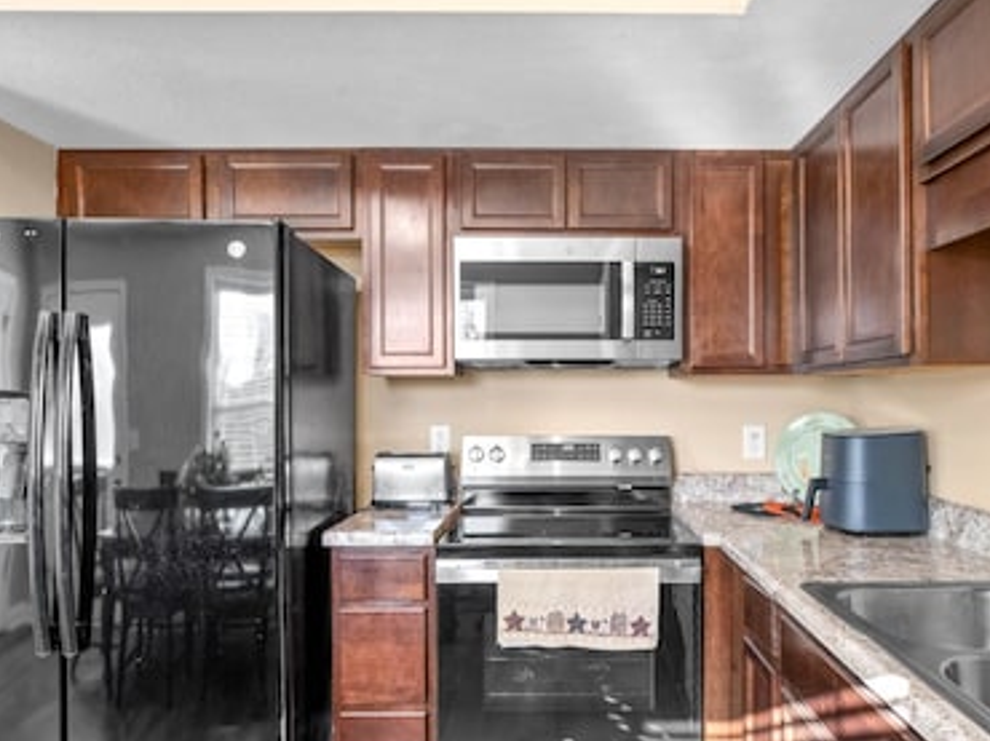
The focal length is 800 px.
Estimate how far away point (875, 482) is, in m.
2.21
